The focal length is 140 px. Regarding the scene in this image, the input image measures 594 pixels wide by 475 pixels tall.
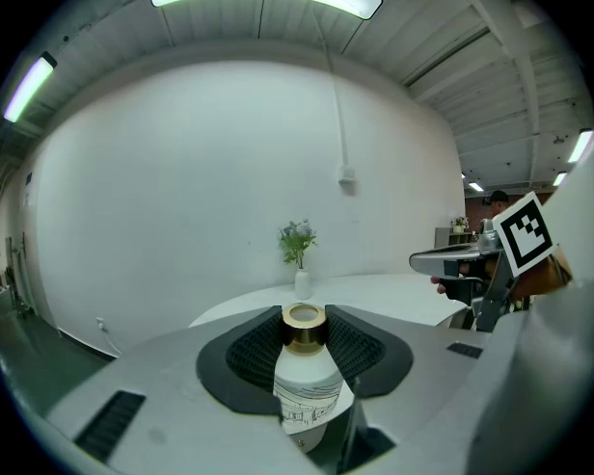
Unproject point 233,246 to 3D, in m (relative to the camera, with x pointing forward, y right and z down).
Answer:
(0.640, -0.291, 0.040)

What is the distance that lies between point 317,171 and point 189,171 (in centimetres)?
63.5

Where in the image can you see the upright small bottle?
(306, 384)

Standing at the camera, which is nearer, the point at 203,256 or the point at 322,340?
the point at 322,340

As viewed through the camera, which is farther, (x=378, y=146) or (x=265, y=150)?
(x=378, y=146)

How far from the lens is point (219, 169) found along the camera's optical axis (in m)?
0.600

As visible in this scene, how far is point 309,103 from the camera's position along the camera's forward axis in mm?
669

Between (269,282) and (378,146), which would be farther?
(378,146)

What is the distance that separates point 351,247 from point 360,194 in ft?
1.009

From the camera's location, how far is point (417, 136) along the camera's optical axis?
2.910 ft

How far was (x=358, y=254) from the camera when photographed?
0.790m

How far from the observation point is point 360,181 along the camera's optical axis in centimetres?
76.8

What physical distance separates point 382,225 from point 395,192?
0.874 feet

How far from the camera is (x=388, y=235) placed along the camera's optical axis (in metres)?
0.836

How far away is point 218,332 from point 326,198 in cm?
73.4

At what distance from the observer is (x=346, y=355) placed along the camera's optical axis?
7.6cm

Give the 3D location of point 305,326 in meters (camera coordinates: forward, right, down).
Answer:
(0.093, 0.006, 0.062)

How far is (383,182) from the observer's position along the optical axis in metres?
0.807
